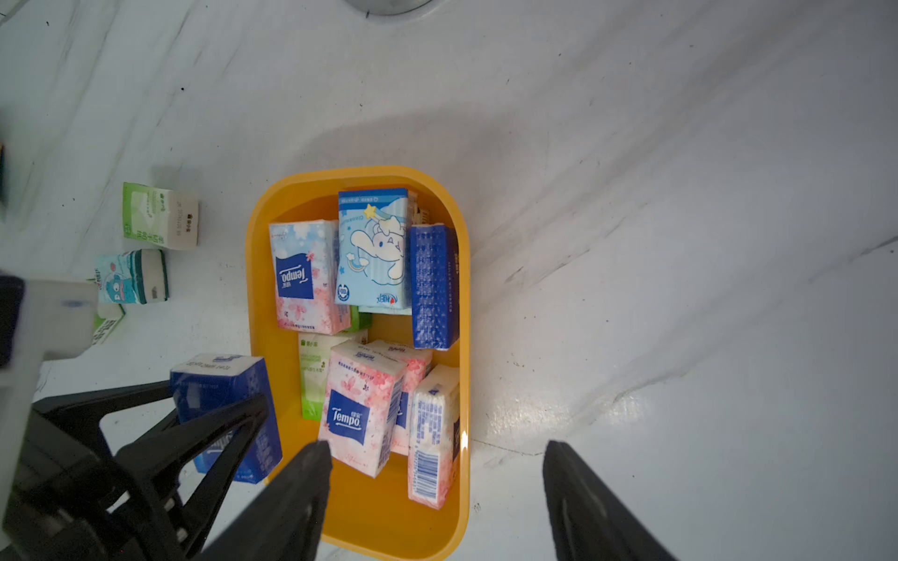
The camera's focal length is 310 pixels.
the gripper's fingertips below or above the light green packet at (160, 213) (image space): below
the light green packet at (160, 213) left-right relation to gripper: left
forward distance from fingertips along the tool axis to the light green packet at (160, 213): 9 inches
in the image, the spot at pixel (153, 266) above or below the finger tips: above
